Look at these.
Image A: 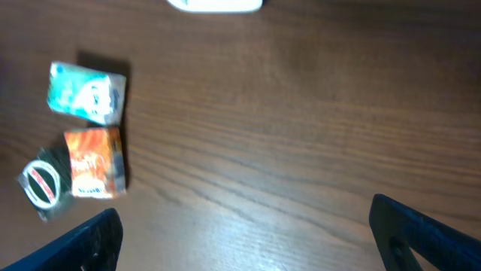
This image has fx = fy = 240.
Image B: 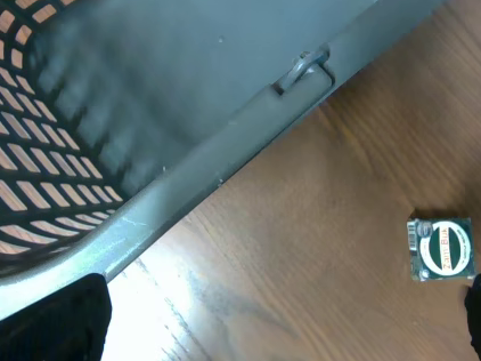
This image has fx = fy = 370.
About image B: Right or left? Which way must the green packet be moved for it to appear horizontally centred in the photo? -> Left.
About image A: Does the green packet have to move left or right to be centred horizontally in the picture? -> Right.
